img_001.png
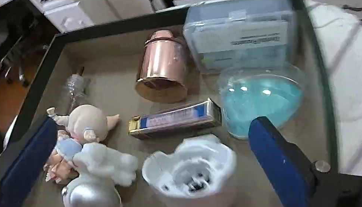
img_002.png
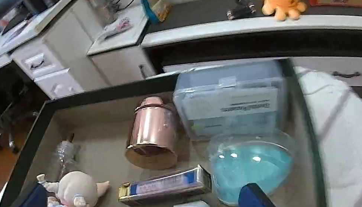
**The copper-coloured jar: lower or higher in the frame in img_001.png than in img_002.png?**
higher

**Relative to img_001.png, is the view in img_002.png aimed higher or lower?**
higher

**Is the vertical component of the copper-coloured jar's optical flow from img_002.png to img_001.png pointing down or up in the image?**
up

